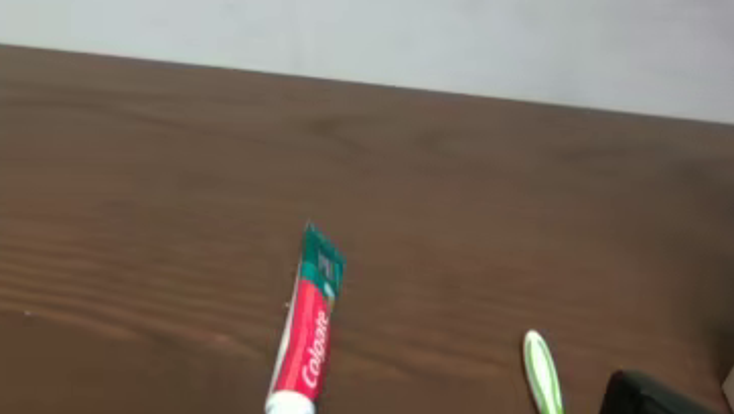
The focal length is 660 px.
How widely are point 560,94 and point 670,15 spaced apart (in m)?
0.105

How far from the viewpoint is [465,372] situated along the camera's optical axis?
1.113 feet

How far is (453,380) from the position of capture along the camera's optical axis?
33.4cm

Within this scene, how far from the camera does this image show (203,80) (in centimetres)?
58.4

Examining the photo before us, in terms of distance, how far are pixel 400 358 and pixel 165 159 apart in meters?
0.234

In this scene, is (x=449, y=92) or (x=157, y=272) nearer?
(x=157, y=272)

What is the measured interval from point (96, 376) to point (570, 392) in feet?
0.747

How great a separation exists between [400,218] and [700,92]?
34.0 centimetres

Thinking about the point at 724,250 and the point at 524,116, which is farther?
the point at 524,116

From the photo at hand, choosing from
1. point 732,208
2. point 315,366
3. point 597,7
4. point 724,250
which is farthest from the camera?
point 597,7

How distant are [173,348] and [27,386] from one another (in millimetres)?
70

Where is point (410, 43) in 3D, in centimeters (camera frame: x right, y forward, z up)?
(3.7, 59.6, 14.6)

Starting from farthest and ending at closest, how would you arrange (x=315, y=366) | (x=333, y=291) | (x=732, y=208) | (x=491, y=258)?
(x=732, y=208)
(x=491, y=258)
(x=333, y=291)
(x=315, y=366)

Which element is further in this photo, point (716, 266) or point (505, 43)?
point (505, 43)

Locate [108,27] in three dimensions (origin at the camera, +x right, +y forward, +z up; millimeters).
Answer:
(-244, 588, 170)

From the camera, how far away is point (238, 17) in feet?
1.912

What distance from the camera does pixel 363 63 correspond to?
0.608 m

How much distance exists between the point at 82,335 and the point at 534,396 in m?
0.223

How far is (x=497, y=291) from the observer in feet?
1.300

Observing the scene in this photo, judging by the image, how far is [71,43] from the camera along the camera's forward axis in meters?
0.597

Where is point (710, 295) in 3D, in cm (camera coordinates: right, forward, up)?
(20.0, 42.3, -5.1)

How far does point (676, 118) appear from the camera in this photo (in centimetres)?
63.6

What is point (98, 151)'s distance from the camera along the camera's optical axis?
46.2 cm
